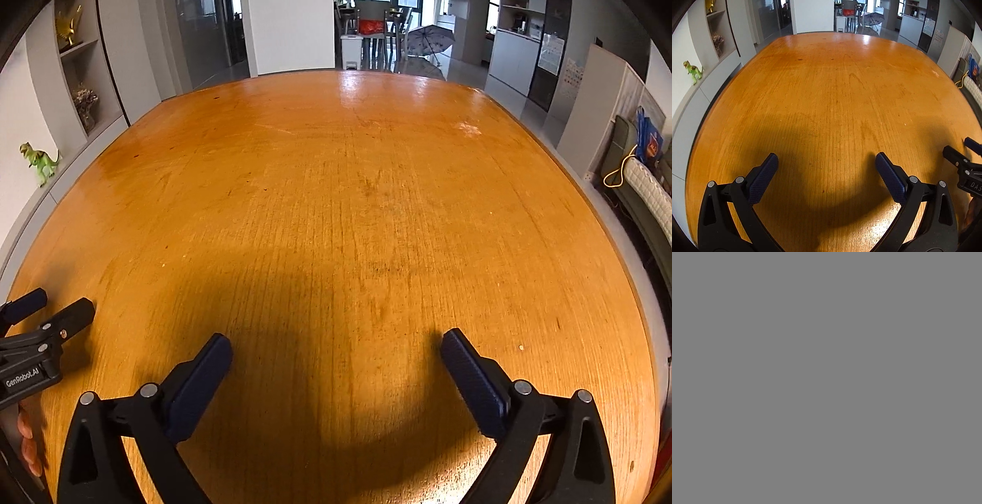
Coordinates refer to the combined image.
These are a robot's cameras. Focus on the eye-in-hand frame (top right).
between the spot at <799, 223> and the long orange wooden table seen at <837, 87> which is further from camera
The long orange wooden table seen at <837, 87> is the more distant one.
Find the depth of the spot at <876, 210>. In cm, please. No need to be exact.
The camera is 8 cm from the spot at <876, 210>.
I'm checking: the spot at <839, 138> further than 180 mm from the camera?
No.
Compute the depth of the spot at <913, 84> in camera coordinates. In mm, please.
That's 179 mm.
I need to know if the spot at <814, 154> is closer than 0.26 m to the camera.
Yes.
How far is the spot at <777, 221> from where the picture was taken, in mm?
About 68 mm.
